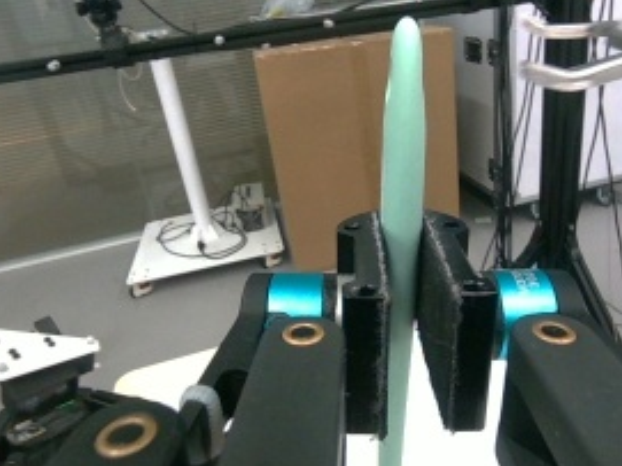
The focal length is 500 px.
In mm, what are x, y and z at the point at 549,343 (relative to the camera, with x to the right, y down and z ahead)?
(32, 15, 65)

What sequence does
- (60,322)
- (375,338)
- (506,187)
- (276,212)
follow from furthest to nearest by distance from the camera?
(276,212)
(60,322)
(506,187)
(375,338)

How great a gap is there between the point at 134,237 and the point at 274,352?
2747 millimetres

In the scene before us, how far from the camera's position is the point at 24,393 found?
0.343m

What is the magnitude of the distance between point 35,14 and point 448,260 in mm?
2581

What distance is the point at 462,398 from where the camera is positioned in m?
0.081

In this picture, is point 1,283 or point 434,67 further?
point 1,283

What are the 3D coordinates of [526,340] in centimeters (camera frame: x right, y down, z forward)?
(3.0, 1.5, 6.6)

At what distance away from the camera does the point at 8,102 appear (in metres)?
2.314

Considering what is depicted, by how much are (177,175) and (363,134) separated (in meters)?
1.100

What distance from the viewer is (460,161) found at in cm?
248.6

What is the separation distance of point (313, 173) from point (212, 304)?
65.2cm

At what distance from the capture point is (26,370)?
0.338 meters

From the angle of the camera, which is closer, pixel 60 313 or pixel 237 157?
pixel 60 313

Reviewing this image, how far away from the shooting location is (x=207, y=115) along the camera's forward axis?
2.443 m

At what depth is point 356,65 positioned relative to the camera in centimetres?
182.6

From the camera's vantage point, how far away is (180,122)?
216.3cm

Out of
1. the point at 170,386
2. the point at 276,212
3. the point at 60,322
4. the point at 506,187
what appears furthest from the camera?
the point at 276,212

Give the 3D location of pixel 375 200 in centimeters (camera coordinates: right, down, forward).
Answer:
(26.7, -13.2, 204.1)

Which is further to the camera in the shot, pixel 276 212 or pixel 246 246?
pixel 276 212

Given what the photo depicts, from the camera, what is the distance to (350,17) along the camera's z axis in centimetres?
113.4

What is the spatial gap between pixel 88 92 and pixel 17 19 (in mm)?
379

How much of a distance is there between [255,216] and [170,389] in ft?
5.918
